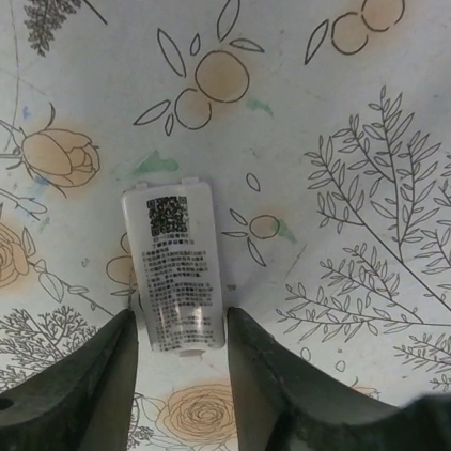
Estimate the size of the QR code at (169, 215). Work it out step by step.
Real size ≈ 1.0 cm
Endpoints: (149, 218), (187, 213)
Size in pixels = √((187 - 149)² + (218 - 213)²) = 38 px
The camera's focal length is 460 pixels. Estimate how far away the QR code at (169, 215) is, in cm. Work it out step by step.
Distance = focal length × real size / size in pixels = 460 × 1.0 / 38 = 12.1 cm
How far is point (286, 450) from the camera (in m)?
0.064
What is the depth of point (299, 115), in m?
0.112
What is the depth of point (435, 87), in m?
0.109
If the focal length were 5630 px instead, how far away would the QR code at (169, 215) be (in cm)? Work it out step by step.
Distance = focal length × real size / size in pixels = 5630 × 1.0 / 38 = 148.2 cm
